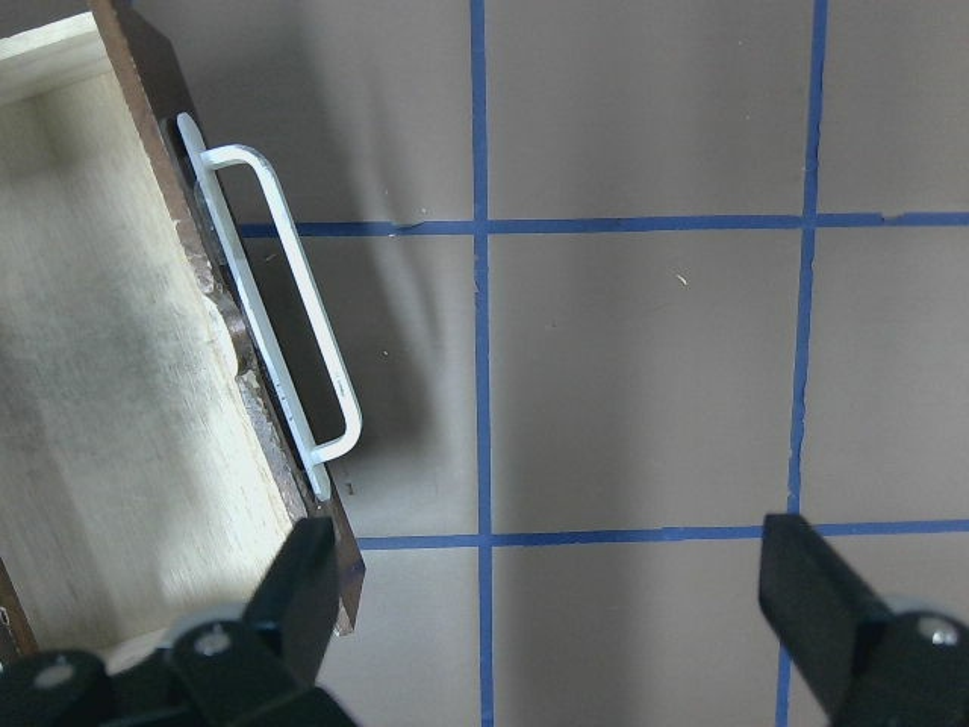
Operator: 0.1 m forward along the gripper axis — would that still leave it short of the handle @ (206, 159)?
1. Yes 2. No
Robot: 1
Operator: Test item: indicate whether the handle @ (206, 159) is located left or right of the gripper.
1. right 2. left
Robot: 2
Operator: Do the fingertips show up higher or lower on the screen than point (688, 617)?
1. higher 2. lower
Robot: 1
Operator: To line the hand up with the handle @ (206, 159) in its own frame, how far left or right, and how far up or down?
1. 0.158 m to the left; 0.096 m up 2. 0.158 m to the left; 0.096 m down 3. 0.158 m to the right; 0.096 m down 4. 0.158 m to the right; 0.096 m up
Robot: 1
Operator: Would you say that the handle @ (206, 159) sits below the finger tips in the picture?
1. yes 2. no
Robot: 2
